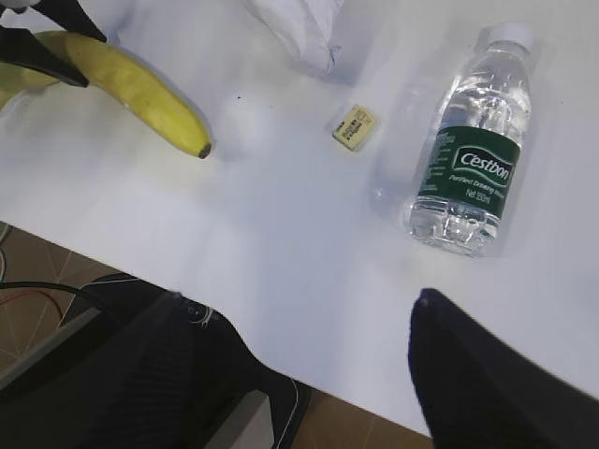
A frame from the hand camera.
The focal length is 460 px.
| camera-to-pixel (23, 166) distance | 0.398 meters |
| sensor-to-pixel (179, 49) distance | 0.406 meters |
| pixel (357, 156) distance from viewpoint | 0.379 meters |
